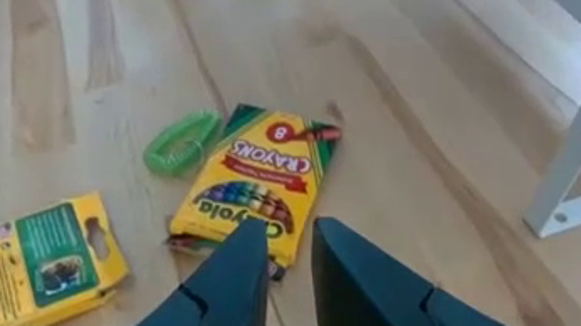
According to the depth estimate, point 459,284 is 29 cm from the camera.
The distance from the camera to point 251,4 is 45 cm.
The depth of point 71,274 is 28 cm.
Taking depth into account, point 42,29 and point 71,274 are 25 cm apart.
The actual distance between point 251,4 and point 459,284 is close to 28 cm.
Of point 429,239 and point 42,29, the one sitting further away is point 42,29.
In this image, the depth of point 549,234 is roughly 31 cm.
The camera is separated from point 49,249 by 29 cm.
